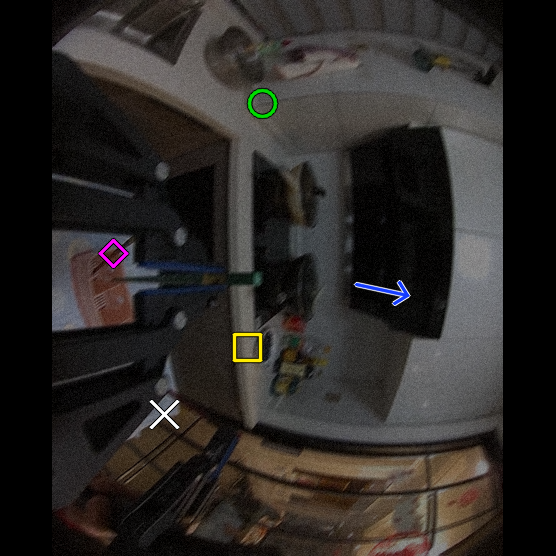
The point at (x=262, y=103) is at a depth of six hundred sixteen millimetres.
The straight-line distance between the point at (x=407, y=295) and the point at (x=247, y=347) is six hundred ninety-three millimetres.
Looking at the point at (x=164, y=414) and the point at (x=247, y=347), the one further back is the point at (x=247, y=347).
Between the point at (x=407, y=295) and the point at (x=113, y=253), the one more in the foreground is the point at (x=113, y=253).
